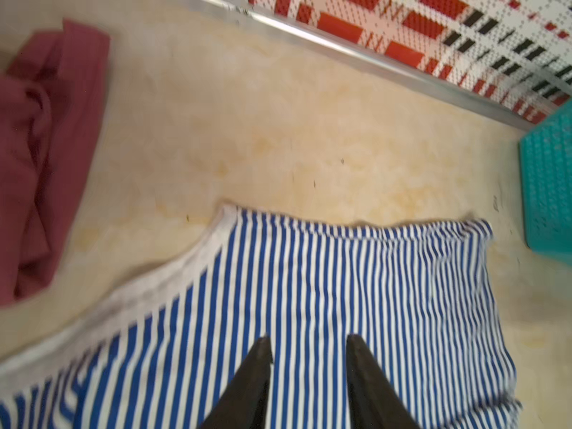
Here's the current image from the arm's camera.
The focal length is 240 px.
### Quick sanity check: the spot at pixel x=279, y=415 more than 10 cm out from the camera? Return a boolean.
true

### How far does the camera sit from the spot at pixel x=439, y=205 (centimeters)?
30.9 cm

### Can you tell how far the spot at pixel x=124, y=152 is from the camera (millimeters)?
217 mm

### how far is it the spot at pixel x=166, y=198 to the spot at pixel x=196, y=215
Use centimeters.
2.8 cm

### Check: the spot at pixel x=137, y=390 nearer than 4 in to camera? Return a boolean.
false

